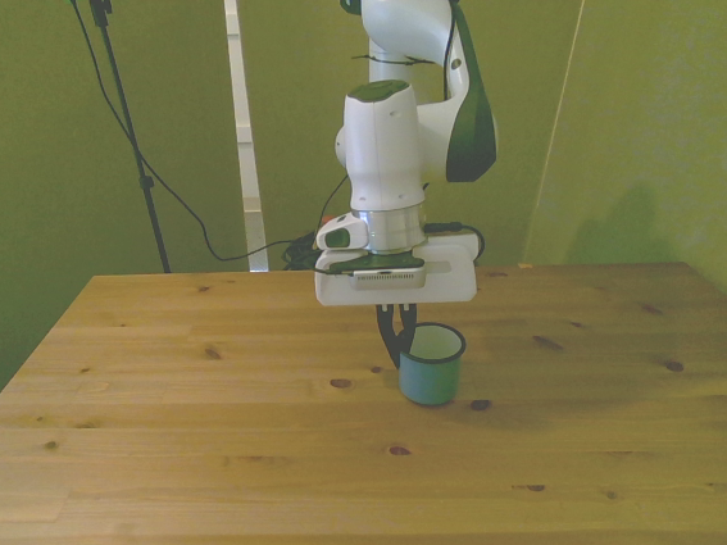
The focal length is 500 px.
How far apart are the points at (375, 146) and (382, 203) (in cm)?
6.1
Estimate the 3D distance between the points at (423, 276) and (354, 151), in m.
0.169
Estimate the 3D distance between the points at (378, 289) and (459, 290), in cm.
9.7
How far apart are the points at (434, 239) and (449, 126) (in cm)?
13.2
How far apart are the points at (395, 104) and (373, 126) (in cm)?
3.1
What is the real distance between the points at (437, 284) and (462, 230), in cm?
6.9
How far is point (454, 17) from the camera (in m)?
0.651
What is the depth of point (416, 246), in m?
0.597
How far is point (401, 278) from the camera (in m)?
0.617
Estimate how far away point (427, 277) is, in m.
0.609
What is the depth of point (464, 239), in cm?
59.4
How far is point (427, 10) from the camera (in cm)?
65.4
